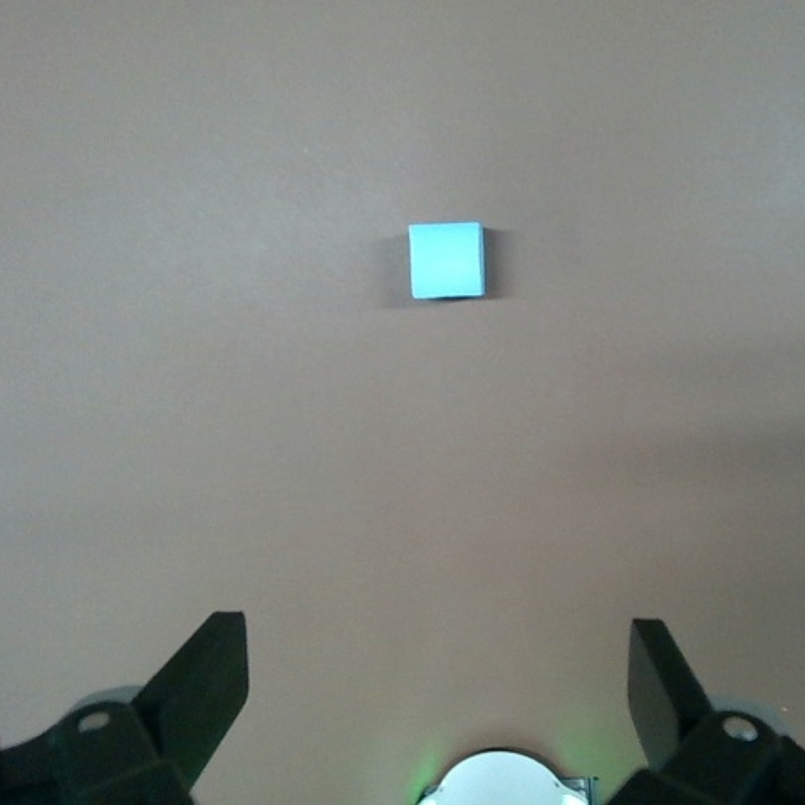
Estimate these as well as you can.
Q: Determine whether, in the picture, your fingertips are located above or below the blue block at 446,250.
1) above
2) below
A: 2)
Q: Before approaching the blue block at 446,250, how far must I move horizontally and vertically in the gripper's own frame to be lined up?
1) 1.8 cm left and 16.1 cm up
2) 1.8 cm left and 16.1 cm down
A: 1)
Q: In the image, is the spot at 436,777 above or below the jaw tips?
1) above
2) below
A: 2)
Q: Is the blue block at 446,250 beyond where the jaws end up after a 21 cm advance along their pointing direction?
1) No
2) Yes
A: 2)
